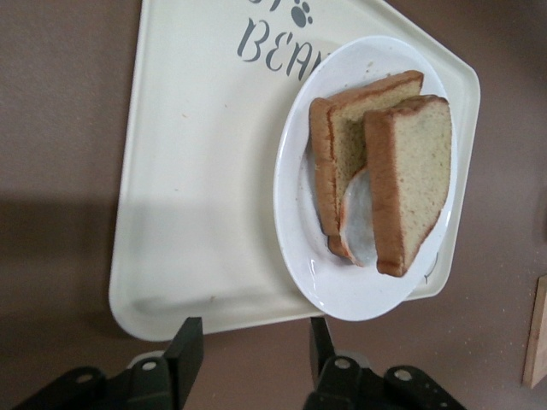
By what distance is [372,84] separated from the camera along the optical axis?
0.822 ft

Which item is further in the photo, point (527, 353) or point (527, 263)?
point (527, 353)

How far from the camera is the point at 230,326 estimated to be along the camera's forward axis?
22.8cm

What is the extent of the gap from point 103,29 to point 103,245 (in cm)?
11.3

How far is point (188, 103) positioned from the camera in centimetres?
19.6

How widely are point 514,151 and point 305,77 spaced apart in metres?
0.430

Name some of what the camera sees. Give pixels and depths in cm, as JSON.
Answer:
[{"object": "top slice", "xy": [412, 181], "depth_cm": 23.2}]

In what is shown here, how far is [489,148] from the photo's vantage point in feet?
1.473

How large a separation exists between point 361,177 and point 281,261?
0.287 ft

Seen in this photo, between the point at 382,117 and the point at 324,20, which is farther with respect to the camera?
the point at 324,20

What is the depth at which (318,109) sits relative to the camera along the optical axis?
8.48 inches

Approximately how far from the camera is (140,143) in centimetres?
18.3

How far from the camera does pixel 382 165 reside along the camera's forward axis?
211 millimetres

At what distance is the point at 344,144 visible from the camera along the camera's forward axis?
22.8cm

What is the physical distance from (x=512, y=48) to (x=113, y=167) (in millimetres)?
531

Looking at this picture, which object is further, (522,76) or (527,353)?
(527,353)

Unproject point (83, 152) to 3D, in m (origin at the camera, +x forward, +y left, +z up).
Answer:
(0.169, 0.099, 0.029)

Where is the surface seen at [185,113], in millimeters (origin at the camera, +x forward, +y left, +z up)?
(196, 54, 57)
